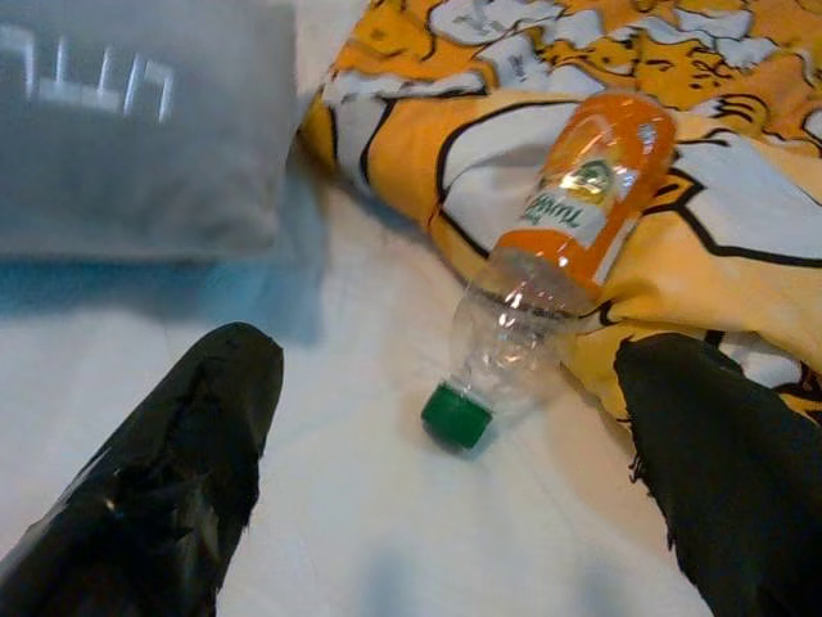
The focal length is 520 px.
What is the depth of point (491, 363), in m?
0.275
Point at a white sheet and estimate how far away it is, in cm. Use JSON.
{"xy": [375, 523], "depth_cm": 22.5}
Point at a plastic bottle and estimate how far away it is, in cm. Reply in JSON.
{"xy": [541, 279], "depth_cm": 24.3}
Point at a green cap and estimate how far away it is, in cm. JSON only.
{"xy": [455, 418], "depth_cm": 23.7}
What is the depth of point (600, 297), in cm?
24.4
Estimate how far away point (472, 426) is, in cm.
23.6
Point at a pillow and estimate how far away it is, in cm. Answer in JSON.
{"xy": [147, 109], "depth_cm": 21.4}
